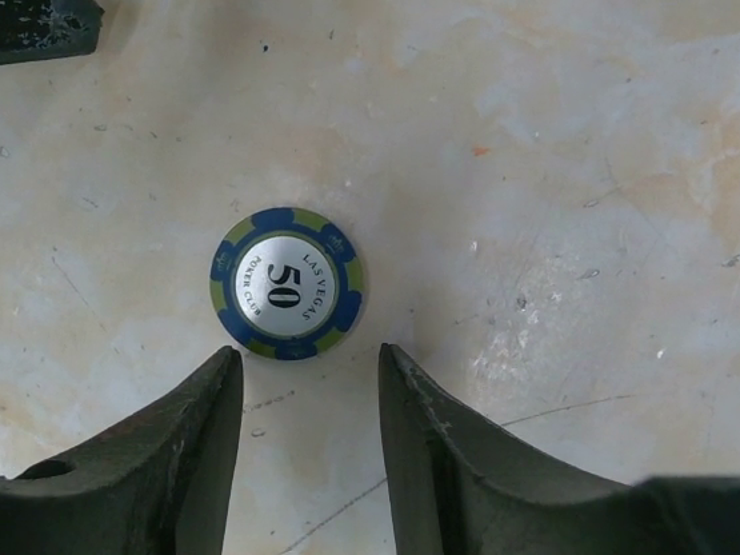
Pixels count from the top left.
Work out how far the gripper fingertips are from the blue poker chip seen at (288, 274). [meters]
Something like 0.022 meters.

